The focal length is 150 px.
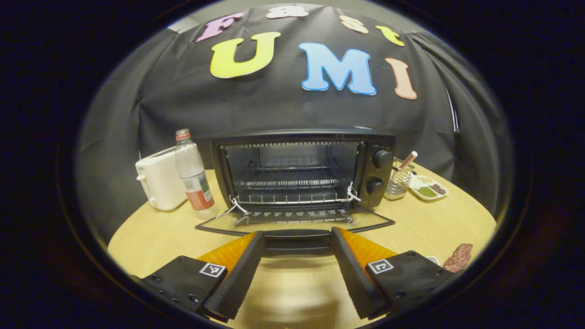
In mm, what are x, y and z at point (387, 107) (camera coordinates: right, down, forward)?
(467, -338, 555)

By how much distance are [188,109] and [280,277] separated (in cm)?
76.8

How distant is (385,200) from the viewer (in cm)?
33.8

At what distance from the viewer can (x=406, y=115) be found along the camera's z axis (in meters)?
0.566

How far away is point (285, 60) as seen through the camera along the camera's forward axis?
0.478 meters

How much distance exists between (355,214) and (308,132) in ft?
0.755

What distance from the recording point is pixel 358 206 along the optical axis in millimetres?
290

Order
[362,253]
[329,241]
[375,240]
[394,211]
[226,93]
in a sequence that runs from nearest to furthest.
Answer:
[362,253] → [329,241] → [375,240] → [394,211] → [226,93]

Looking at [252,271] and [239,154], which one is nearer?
[252,271]

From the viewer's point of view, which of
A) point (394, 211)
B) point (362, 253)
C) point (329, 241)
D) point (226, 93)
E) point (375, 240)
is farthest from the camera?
point (226, 93)

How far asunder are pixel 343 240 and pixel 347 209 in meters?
0.203

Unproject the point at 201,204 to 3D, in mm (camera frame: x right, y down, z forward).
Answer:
(-216, 99, 288)

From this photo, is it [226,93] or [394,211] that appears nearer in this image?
[394,211]

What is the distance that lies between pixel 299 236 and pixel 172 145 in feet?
2.561

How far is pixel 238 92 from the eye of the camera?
51.7cm

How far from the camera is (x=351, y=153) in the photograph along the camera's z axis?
28.6 centimetres

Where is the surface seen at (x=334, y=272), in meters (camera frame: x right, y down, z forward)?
(0.065, 0.184, 0.162)

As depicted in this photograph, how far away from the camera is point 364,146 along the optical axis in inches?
9.59

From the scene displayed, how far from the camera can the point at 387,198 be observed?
34.4 centimetres

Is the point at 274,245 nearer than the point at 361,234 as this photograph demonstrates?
Yes

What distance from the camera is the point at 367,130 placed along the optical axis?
0.819 ft

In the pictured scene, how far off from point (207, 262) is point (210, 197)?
0.277 m

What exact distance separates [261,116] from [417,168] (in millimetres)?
774
